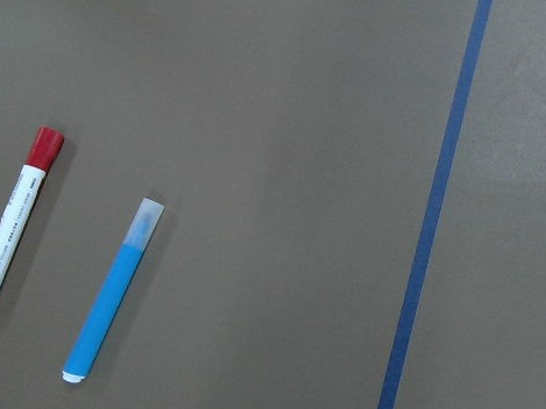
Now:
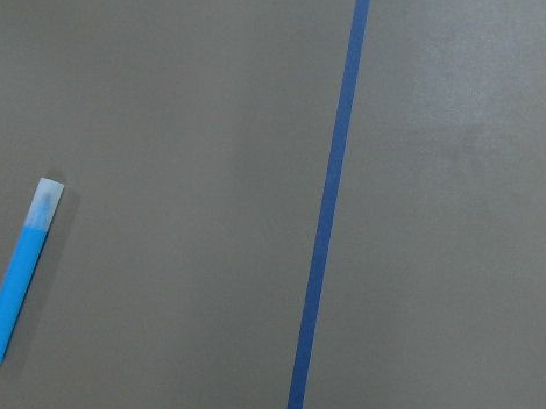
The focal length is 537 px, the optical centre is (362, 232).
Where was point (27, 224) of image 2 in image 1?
[126, 243]
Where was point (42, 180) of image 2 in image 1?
[144, 200]
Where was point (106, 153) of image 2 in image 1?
[207, 179]
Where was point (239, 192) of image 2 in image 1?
[335, 229]
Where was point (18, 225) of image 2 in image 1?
[117, 243]
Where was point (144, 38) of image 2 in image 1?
[254, 70]
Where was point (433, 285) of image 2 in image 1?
[526, 344]
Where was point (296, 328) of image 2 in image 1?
[381, 373]
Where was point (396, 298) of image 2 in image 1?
[486, 353]
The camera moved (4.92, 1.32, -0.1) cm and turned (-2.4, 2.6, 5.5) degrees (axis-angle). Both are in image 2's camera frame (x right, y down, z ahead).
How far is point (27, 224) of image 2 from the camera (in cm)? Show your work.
Match in image 1: (126, 243)
Lens distortion: small
Corrected for the turn = (126, 243) rotated by (2.4, -2.6, -5.5) degrees = (98, 245)
Disparity in x = 98 - 27 = 71 px
Pixels from centre = 98 - 362 = -264 px
Depth = (focal length · move right - pixels from centre · move ahead) / disparity = (537 · 4.92 - (-264) · (-0.1)) / 71 = (2642.04 - 26.4) / 71 = 2615.64 / 71 = 36.8 cm
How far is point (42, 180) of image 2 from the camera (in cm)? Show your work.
Match in image 1: (144, 200)
Lens distortion: small
Corrected for the turn = (144, 200) rotated by (2.4, -2.6, -5.5) degrees = (111, 199)
Disparity in x = 111 - 42 = 69 px
Pixels from centre = 111 - 362 = -251 px
Depth = (focal length · move right - pixels from centre · move ahead) / disparity = (537 · 4.92 - (-251) · (-0.1)) / 69 = (2642.04 - 25.1) / 69 = 2616.94 / 69 = 37.9 cm
